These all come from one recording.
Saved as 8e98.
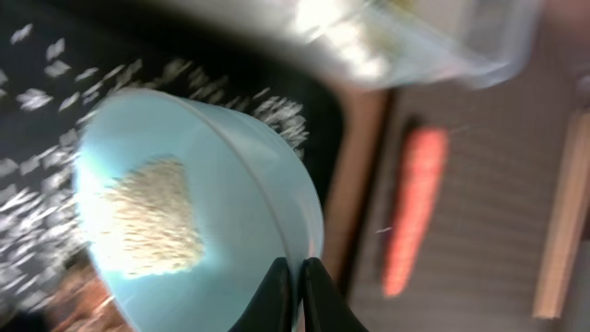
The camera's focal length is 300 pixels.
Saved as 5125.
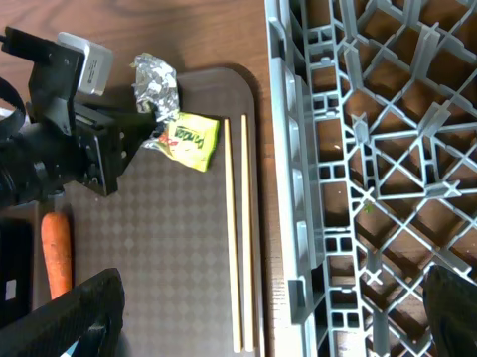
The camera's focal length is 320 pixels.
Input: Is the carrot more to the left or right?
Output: left
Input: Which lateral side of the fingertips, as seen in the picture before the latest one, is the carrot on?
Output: right
